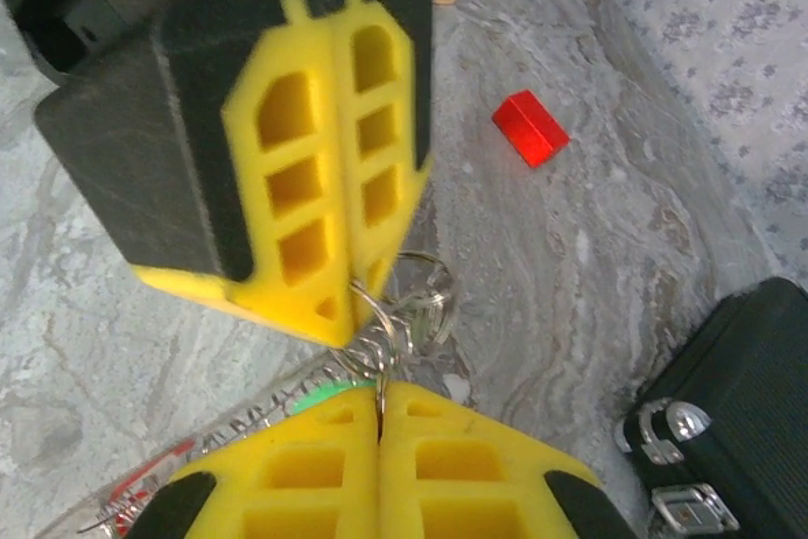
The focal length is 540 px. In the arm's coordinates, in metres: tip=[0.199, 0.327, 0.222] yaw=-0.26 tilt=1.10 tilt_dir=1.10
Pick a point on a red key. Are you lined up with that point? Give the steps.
Red key: pixel (153, 471)
Spot straight below the gripper: (215, 521)
Gap right in the image ≈ -0.031 m
Gap up in the image ≈ 0.020 m
Image right, in the arm's axes = (cos(yaw), sin(yaw)) = (cos(-0.26), sin(-0.26)) = (0.966, -0.257)
Image up, in the arm's axes = (-sin(yaw), cos(yaw)) = (0.257, 0.966)
Move = gap right × image right + gap up × image up = -0.031 × (0.966, -0.257) + 0.020 × (0.257, 0.966) = (-0.025, 0.027) m
New position = tip + move = (0.199, 0.327) + (-0.025, 0.027) = (0.174, 0.354) m
Distance to move = √((-0.025)² + 0.027²) = 0.037 m
Lined up (within 0.02 m)? 0.037 ≥ 0.02, so no
